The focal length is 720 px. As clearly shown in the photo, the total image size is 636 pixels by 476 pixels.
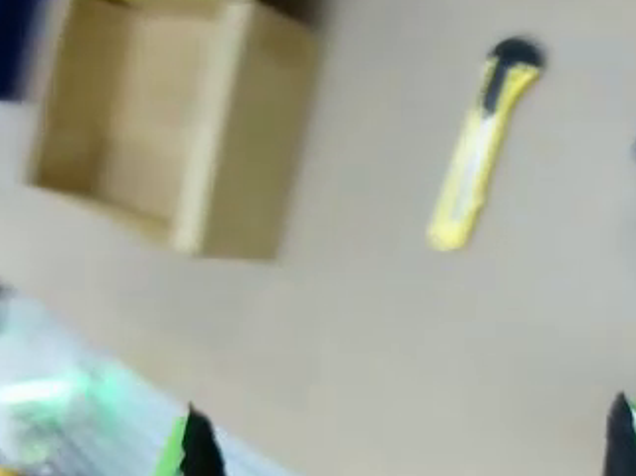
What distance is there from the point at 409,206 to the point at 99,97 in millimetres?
350

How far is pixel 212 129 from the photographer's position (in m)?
0.485

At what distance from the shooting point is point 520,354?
44.2 cm

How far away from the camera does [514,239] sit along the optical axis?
0.447 meters

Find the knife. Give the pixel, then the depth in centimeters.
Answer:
[480, 145], 45.8 centimeters

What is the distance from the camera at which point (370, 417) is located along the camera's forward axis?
508 millimetres

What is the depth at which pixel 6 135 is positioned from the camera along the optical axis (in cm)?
82.9

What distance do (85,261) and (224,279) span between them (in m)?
0.201

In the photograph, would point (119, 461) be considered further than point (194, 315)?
Yes

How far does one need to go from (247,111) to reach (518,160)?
0.623 feet

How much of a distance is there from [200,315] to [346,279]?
0.156 meters

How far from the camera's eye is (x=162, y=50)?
65.6cm

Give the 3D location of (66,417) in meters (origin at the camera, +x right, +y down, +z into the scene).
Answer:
(-0.360, 0.253, 0.958)

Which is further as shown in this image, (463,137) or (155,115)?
(155,115)

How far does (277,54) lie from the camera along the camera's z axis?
0.506 metres

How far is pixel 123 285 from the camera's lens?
67.9 centimetres

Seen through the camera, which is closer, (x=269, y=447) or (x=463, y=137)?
(x=463, y=137)

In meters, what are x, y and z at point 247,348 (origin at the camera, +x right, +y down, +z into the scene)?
(-0.058, 0.090, 0.581)
